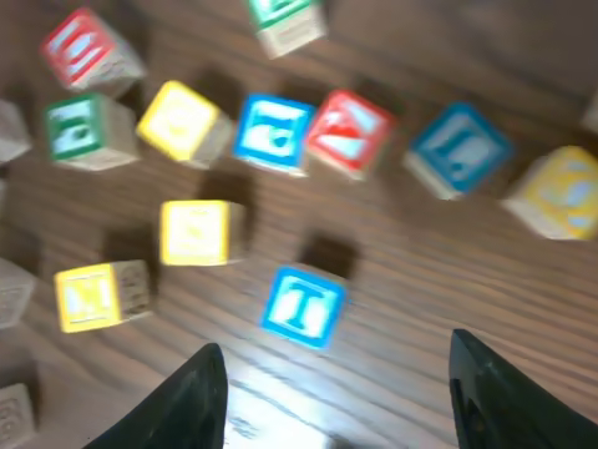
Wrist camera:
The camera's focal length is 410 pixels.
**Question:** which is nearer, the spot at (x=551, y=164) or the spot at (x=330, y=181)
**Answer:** the spot at (x=551, y=164)

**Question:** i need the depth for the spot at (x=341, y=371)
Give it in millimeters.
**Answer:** 208 mm

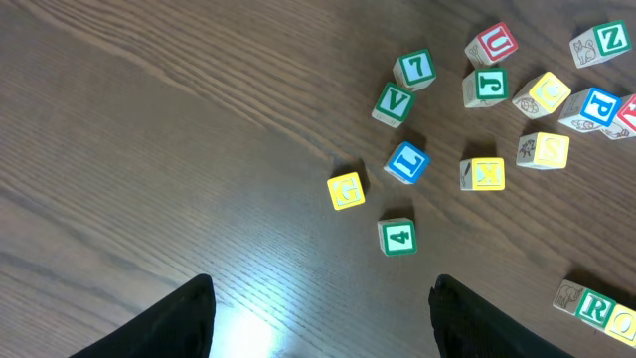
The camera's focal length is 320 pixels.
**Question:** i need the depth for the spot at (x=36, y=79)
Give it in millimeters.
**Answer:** 352 mm

